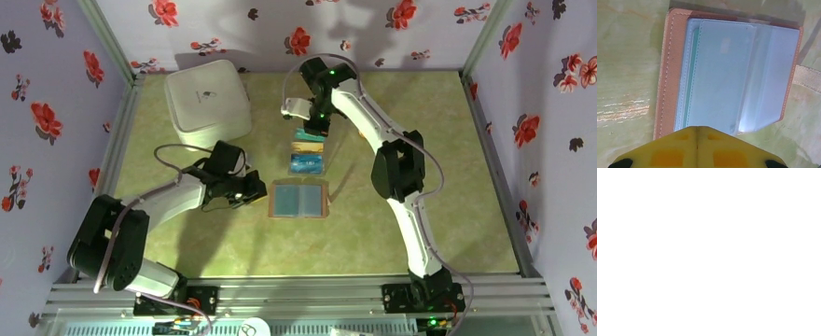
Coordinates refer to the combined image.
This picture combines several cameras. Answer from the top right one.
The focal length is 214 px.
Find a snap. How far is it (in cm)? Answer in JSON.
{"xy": [817, 81], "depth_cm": 21.3}
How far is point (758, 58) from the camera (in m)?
0.171
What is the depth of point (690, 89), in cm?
13.9
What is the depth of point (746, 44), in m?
0.159
